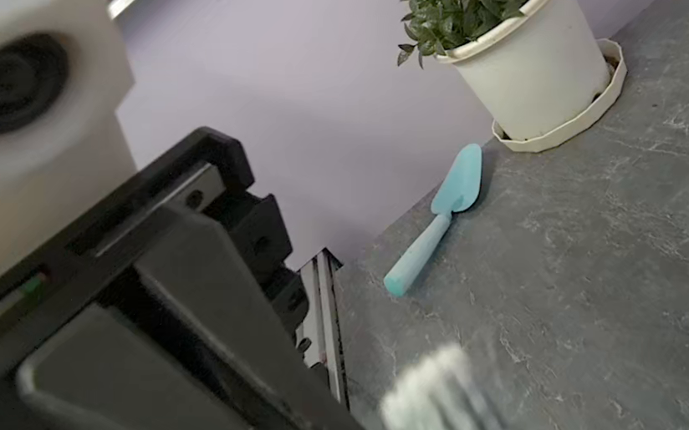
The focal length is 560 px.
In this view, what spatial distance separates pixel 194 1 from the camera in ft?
2.125

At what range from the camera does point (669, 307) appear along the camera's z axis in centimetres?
35.9

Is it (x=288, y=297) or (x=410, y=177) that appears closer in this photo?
(x=288, y=297)

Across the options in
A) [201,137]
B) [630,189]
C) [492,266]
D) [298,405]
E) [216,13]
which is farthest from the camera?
[216,13]

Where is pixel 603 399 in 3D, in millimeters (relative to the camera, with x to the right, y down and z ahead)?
(170, 112, 352)

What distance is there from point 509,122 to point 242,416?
511mm

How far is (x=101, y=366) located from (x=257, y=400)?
3.3cm

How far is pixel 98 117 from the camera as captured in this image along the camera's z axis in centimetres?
10.3

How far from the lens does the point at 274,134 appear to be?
28.05 inches

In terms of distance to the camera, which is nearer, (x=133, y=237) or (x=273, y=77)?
(x=133, y=237)

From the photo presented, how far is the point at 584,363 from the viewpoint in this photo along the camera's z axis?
0.380 m

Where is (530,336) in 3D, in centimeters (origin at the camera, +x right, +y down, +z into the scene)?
(14.8, 8.8, 42.9)

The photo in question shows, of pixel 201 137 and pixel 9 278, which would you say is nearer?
pixel 9 278

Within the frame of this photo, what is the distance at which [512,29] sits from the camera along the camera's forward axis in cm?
49.9

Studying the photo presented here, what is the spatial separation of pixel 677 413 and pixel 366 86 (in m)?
0.493

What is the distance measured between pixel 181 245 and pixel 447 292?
42.6cm

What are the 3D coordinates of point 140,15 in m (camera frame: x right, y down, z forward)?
(-0.220, -0.209, 0.651)

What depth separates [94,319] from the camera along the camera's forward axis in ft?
0.434

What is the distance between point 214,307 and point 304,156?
1.946 feet

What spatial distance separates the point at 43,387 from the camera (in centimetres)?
12.3

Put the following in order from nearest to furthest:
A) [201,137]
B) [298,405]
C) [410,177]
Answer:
1. [298,405]
2. [201,137]
3. [410,177]

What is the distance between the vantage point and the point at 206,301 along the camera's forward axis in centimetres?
13.9

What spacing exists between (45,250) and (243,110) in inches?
22.31
